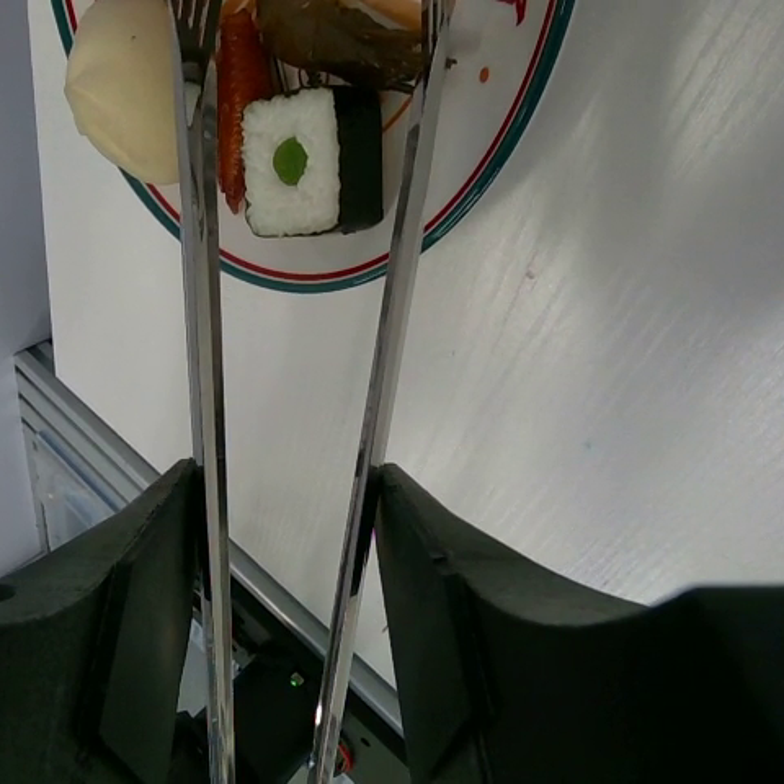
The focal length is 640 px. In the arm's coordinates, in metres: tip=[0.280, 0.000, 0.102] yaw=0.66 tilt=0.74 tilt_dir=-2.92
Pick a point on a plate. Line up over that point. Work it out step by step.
Plate: pixel (505, 41)
Where the gripper would land: (476, 339)
Error right in the picture ≈ 0.000 m
Error up in the picture ≈ 0.087 m
Picture right, in the arm's axes = (cos(yaw), sin(yaw)) = (cos(0.66), sin(0.66)) = (0.790, 0.613)
Picture up, in the arm's axes = (-sin(yaw), cos(yaw)) = (-0.613, 0.790)
Move = error right * picture right + error up * picture up = 0.000 * (0.790, 0.613) + 0.087 * (-0.613, 0.790) = (-0.053, 0.069) m
Goal = tip + move = (0.280, 0.000) + (-0.053, 0.069) = (0.227, 0.069) m
Distance to move = sqrt((-0.053)^2 + 0.069^2) = 0.087 m
Lined up before the move (within 0.02 m)? 0.087 >= 0.02, so no
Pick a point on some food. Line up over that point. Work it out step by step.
Food: pixel (309, 139)
Where the gripper would land: (476, 339)
Error right in the picture ≈ -0.047 m
Error up in the picture ≈ 0.060 m
Picture right, in the arm's axes = (cos(yaw), sin(yaw)) = (cos(0.66), sin(0.66)) = (0.790, 0.613)
Picture up, in the arm's axes = (-sin(yaw), cos(yaw)) = (-0.613, 0.790)
Move = error right * picture right + error up * picture up = -0.047 * (0.790, 0.613) + 0.060 * (-0.613, 0.790) = (-0.074, 0.019) m
Goal = tip + move = (0.280, 0.000) + (-0.074, 0.019) = (0.206, 0.019) m
Distance to move = sqrt((-0.074)^2 + 0.019^2) = 0.076 m
Lined up before the move (within 0.02 m)? 0.076 >= 0.02, so no
